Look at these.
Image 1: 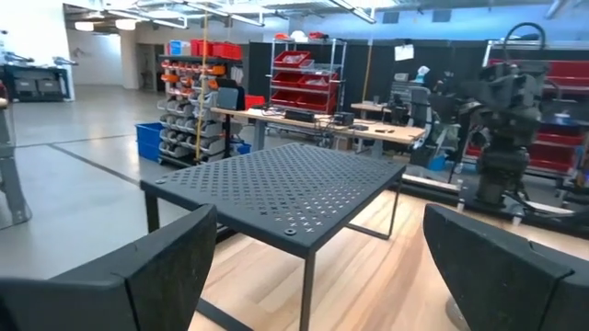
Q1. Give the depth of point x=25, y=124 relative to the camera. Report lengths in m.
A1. 4.54m

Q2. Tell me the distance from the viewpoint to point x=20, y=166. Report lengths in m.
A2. 2.98m

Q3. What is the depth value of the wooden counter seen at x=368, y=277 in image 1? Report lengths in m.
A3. 0.42m

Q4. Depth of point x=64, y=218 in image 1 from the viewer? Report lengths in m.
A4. 2.13m

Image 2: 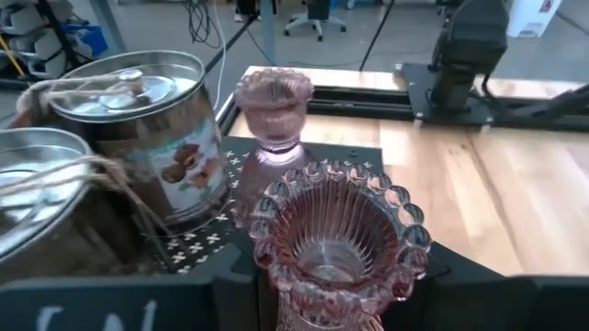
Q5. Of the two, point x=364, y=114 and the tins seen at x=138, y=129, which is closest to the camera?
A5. the tins seen at x=138, y=129

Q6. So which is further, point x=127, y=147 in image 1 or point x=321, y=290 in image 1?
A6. point x=127, y=147 in image 1

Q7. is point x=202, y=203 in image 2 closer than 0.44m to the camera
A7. yes

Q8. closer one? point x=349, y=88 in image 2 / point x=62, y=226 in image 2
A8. point x=62, y=226 in image 2

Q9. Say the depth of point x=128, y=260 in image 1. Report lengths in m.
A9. 0.06m

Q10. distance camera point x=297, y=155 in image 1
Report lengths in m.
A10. 0.49m

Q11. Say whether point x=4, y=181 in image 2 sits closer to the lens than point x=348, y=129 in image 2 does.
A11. yes

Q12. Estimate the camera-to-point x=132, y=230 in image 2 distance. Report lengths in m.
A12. 0.12m

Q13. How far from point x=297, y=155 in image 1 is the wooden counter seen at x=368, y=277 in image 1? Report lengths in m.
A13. 0.21m

